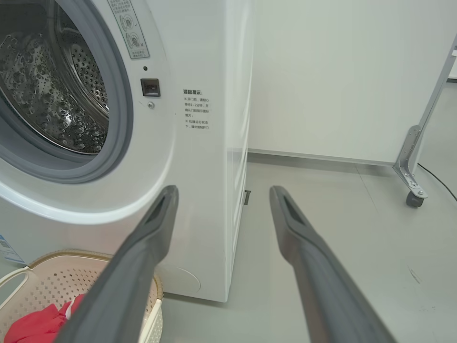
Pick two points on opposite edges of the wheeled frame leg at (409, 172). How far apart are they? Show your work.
True size ≈ 23.3 cm
Edge pixels: (406, 137), (412, 206)
Apparent size = sqrt((412 - 406)^2 + (206 - 137)^2) = 69 px
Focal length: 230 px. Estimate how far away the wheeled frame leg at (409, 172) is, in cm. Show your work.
Distance from the camera = focal length * true size / apparent size = 230 * 23.3 / 69 = 77.7 cm
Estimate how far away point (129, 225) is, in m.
0.373
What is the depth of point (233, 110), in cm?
27.9
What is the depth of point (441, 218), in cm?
68.8
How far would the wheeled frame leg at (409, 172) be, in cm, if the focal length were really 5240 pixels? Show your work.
Distance from the camera = focal length * true size / apparent size = 5240 * 23.3 / 69 = 1769.4 cm
